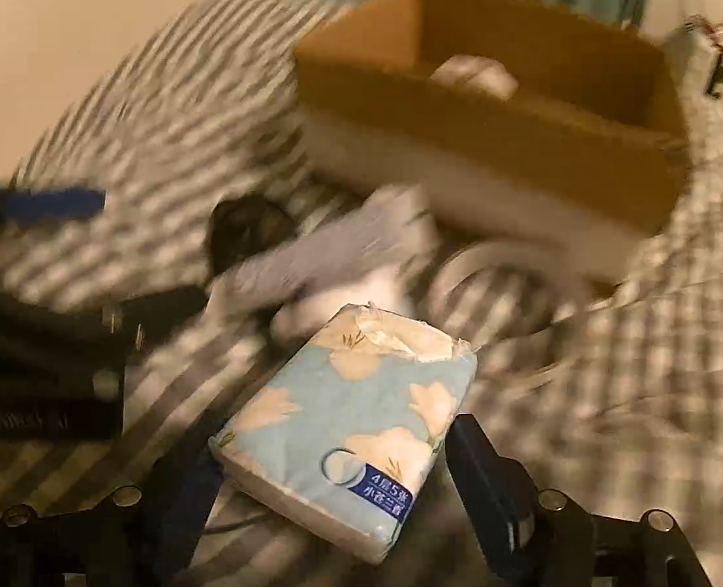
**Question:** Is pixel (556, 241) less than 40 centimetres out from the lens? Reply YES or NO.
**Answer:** YES

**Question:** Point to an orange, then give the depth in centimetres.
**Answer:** There isn't an orange in this view.

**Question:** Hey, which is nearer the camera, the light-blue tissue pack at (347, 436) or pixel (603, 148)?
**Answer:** the light-blue tissue pack at (347, 436)

